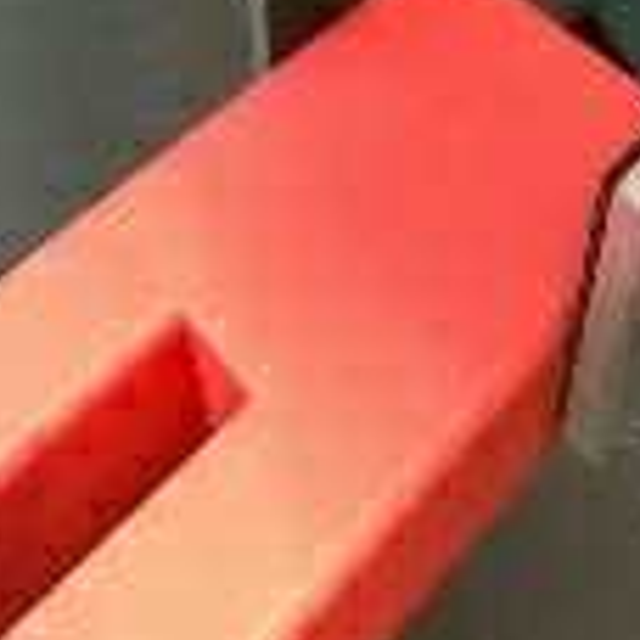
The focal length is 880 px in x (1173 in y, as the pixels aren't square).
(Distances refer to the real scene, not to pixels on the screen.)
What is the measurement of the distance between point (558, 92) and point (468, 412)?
0.057m

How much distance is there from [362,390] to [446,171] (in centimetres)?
3.8

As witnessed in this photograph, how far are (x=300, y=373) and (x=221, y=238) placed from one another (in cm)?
2.5

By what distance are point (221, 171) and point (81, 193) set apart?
0.429 ft

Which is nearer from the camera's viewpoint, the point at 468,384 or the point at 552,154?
the point at 468,384

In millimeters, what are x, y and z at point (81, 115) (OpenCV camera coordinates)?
(-69, -45, 268)

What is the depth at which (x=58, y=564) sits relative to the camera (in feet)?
0.449

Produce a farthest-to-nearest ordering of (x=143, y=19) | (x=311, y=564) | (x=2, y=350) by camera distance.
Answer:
(x=143, y=19) > (x=2, y=350) > (x=311, y=564)

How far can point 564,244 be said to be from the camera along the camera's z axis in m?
0.137

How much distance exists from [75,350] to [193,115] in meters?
0.148

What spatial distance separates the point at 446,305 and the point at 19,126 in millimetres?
173

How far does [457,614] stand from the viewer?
20.5 centimetres

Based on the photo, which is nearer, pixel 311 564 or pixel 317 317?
pixel 311 564

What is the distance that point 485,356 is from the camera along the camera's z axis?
0.128 meters

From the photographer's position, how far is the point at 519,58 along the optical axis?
16.2 cm

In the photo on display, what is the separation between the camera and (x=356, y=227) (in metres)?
0.143

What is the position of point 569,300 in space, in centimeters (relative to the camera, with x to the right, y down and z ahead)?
(3.8, -0.2, 13.2)

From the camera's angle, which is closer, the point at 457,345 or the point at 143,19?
the point at 457,345

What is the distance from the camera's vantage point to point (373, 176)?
0.486 ft

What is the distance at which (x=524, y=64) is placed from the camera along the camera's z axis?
0.161 meters

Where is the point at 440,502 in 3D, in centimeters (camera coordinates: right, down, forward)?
(1.7, 2.0, 12.4)

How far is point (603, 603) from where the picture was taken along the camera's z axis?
0.661 feet

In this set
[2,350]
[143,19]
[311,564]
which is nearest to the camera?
[311,564]
